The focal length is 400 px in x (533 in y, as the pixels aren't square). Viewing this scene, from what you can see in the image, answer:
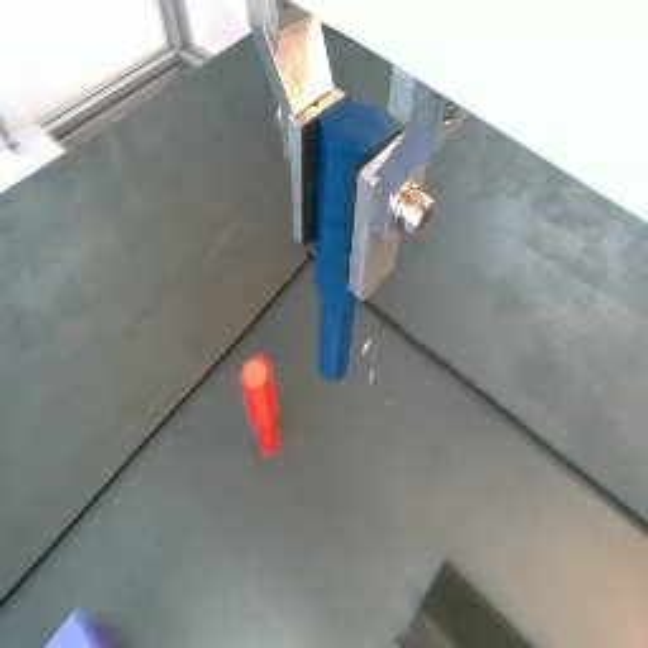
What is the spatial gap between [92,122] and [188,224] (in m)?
0.459

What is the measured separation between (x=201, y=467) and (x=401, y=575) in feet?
0.662

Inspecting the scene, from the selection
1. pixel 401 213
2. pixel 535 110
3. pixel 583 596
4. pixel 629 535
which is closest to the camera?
pixel 535 110

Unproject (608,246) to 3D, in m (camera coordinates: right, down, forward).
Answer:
(0.250, -0.051, 0.336)

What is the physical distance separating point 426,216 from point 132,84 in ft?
2.705

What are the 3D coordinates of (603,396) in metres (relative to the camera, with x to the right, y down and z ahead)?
(0.263, 0.048, 0.360)

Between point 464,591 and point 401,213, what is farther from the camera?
point 464,591

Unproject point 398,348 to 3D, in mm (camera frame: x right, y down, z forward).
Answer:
(94, 18, 452)

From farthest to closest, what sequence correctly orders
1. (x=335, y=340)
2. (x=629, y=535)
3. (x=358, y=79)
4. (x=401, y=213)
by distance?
1. (x=358, y=79)
2. (x=629, y=535)
3. (x=335, y=340)
4. (x=401, y=213)

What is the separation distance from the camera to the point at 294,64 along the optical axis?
0.127 meters

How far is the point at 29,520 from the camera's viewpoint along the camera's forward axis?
340 millimetres

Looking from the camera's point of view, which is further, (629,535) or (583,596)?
(629,535)

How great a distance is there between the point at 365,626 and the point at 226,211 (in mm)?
338

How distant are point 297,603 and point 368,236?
28.6 centimetres

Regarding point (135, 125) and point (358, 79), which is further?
point (358, 79)

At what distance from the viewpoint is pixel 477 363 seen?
418 millimetres

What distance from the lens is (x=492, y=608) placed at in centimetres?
29.7

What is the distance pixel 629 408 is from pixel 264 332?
1.185 feet

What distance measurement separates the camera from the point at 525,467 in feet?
1.262

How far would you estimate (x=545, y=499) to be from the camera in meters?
0.370

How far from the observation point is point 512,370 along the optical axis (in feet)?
1.318

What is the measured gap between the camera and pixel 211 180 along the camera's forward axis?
0.433 metres

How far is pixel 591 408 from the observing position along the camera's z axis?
36.7 cm
